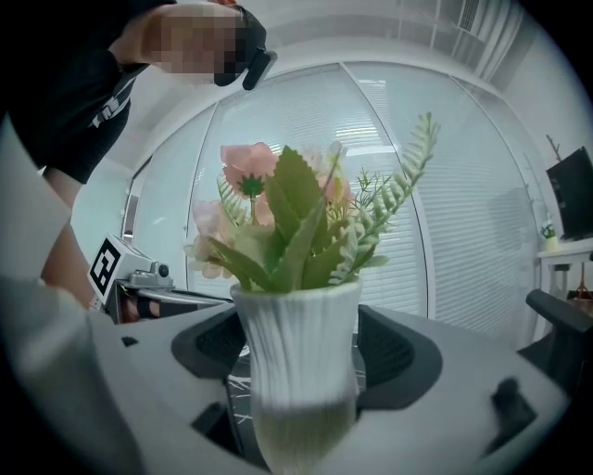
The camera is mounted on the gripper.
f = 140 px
### camera to pixel (267, 134) distance pls
665 millimeters.

### Need to know the nearer one: pixel (211, 174) or pixel (368, 126).
Pixel (368, 126).

### Camera-to-pixel (386, 164) range?
480 millimeters.

### What's the straight distance from pixel (213, 151) over to pixel (387, 286)?
1176 millimeters.

### How far away does pixel (387, 286) sit from the point where this was shot?
432 millimeters.

